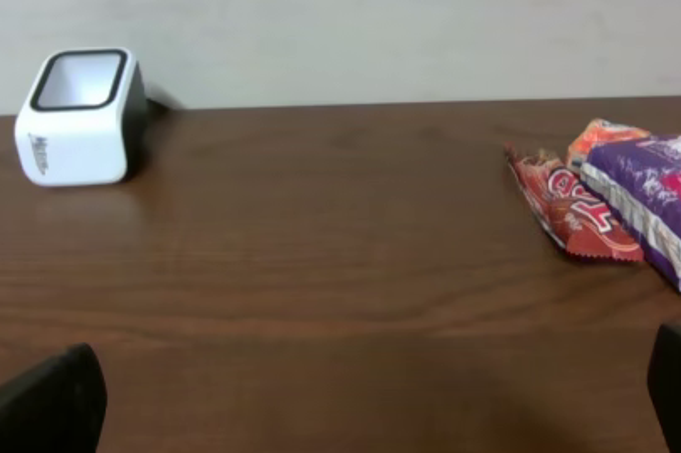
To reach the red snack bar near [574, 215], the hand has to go right.
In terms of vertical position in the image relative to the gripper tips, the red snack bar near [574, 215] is further up.
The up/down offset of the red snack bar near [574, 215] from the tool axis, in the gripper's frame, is 104 millimetres down.
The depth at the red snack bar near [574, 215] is 377 millimetres.
